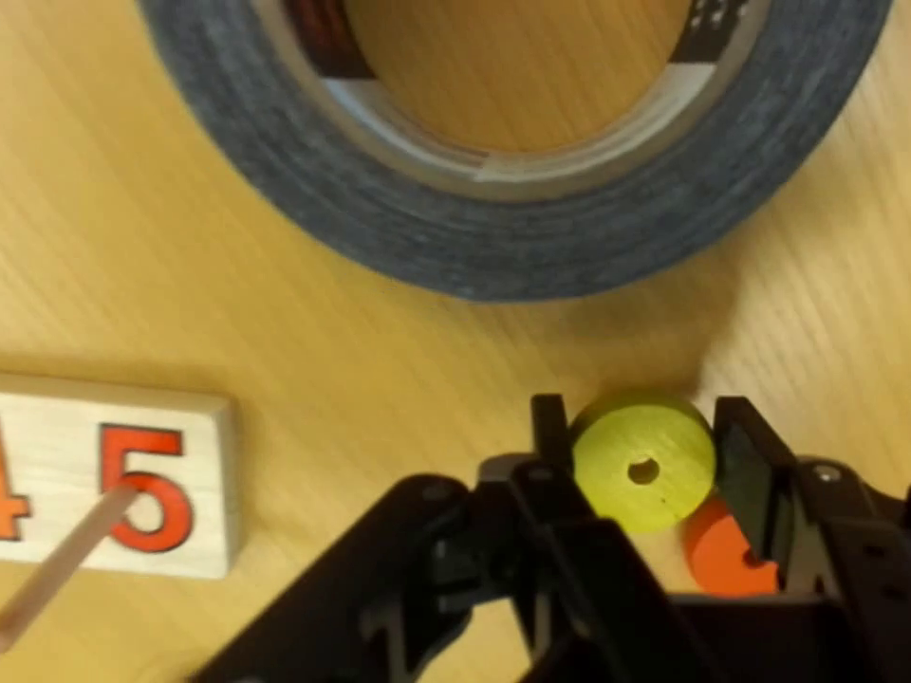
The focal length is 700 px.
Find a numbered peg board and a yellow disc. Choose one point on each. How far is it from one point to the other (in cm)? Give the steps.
Numbered peg board: at (211, 454), depth ≈ 18.5 cm
Yellow disc: at (641, 499), depth ≈ 16.7 cm
Offset in the image plane ≈ 11.1 cm
Depth offset = 18.5 − 16.7 = 1.8 cm
Straight-line distance = √(offset in the image plane² + depth offset²) = √(11.1² + 1.8²) = 11.2 cm
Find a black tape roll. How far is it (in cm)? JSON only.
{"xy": [493, 251], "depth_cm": 12.6}
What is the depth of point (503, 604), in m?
0.218
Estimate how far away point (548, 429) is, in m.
0.146
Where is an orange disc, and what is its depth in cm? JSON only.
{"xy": [723, 560], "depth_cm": 19.6}
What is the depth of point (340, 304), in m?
0.180
